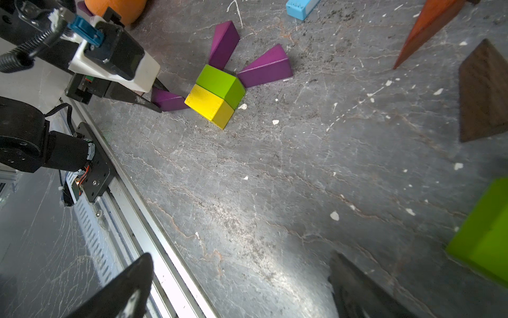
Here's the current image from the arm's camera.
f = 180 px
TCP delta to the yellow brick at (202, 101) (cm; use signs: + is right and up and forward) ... [-5.8, 4.7, 17.6]
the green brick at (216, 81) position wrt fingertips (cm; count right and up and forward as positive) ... [-4.0, 6.9, 18.5]
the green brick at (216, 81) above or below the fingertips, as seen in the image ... above
